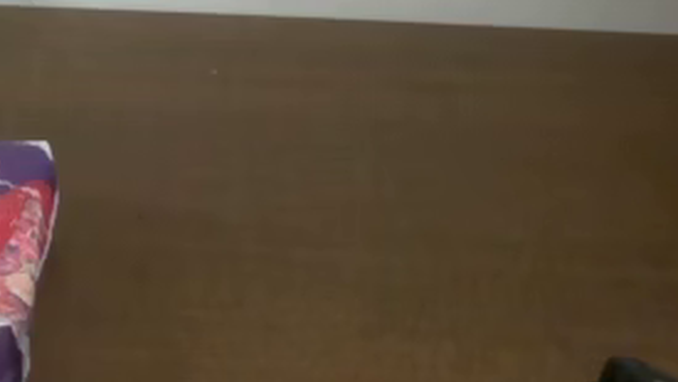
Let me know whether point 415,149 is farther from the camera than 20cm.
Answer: yep
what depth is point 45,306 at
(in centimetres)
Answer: 33.5cm
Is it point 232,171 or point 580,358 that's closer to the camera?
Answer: point 580,358
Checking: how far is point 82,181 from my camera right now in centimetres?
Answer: 41.3cm
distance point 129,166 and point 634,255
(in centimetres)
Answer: 25.7cm
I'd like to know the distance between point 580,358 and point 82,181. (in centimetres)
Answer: 24.8cm
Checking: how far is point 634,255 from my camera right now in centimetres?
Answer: 42.9cm
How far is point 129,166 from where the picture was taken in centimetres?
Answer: 42.9cm
